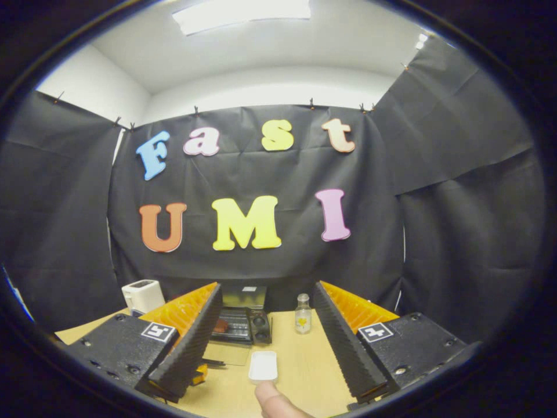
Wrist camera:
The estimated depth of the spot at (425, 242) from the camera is 69.1 cm.
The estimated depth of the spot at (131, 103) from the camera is 116.8 cm.
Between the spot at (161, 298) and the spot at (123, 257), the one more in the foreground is the spot at (161, 298).
